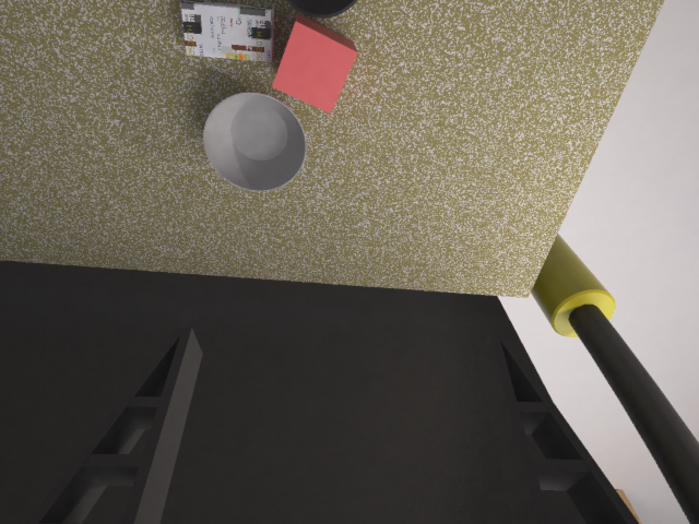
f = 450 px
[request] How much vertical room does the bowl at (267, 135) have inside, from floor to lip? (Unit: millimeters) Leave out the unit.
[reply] 34
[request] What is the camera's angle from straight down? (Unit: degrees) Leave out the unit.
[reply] 35
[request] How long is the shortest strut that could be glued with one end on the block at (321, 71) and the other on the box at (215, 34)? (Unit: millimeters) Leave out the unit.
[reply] 7
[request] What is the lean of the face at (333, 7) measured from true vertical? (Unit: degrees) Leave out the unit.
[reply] 33
